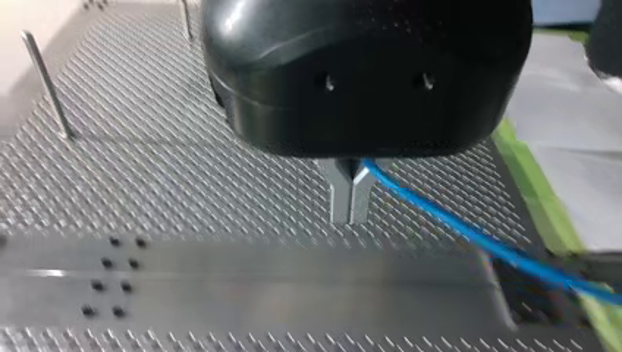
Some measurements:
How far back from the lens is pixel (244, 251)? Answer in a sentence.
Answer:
It's roughly 53.1 cm from the lens.
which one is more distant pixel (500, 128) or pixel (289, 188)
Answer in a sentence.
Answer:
Pixel (500, 128) lies farther out.
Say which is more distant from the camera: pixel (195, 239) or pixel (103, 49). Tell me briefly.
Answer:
Pixel (103, 49), by depth.
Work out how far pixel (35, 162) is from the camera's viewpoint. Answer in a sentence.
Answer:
I'd say 61.6 cm.
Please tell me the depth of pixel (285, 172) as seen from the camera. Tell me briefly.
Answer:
Depth: 63.5 cm.
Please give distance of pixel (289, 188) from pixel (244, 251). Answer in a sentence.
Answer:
They're about 12.2 cm apart.
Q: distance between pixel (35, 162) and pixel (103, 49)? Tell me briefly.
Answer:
Around 32.3 cm, point to point.
